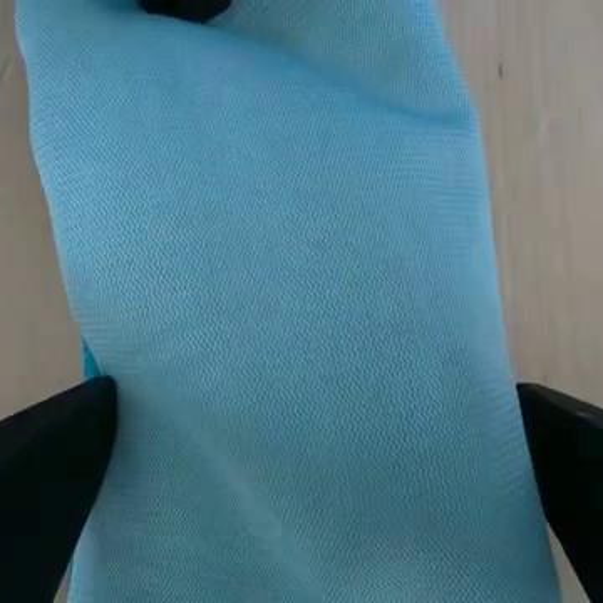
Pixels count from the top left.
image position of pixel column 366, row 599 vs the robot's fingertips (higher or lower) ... Lower
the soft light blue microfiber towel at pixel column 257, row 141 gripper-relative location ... Left 0.4 inches, up 2.0 inches, forward 0.5 inches
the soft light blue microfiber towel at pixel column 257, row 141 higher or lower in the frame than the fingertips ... Higher
